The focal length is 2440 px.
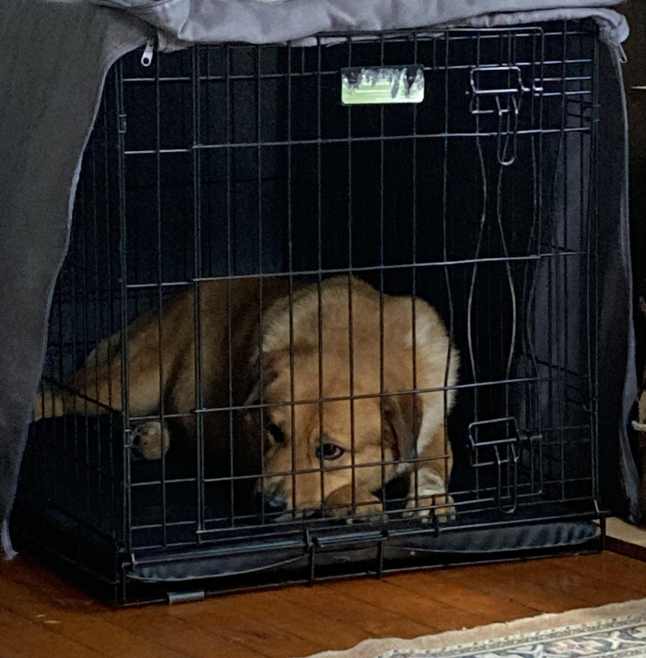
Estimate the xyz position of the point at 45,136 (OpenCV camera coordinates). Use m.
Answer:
(-0.58, -0.40, 5.07)

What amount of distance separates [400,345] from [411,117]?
2.95 feet

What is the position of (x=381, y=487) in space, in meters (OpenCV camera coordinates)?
(0.14, 0.38, 5.82)

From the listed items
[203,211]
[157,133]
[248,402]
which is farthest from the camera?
[203,211]

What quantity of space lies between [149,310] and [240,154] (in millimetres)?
1140

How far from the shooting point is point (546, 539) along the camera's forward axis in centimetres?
579

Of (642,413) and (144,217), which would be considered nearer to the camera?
(642,413)

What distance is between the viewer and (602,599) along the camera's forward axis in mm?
5324

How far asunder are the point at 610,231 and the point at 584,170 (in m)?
0.19

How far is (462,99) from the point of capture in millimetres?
6367

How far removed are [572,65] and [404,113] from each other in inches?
38.9

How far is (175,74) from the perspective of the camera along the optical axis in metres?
7.81

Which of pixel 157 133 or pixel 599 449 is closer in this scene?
pixel 157 133

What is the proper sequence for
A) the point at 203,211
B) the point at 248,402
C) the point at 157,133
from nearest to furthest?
the point at 157,133 → the point at 248,402 → the point at 203,211

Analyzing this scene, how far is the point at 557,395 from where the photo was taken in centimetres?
616

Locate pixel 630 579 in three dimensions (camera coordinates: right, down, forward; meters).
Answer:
(0.70, 0.57, 5.56)

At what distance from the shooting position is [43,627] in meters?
5.04

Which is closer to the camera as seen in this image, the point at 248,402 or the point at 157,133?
the point at 157,133

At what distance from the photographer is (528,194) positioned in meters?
6.12

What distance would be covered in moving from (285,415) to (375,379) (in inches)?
10.3

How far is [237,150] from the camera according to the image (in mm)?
7982

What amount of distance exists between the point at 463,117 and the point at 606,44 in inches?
35.1

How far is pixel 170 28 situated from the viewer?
4.74 metres
